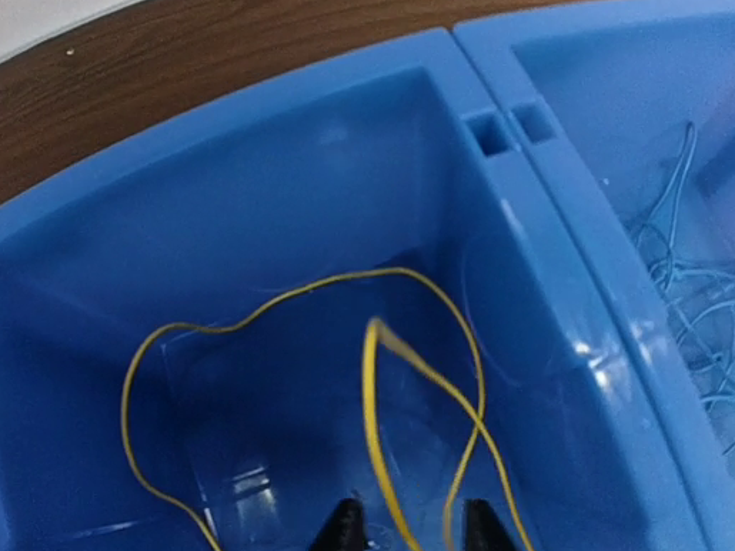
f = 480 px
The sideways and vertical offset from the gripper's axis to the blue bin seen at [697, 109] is 4.9 in right and 3.1 in up.
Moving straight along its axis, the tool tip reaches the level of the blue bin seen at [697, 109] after 5.1 in.
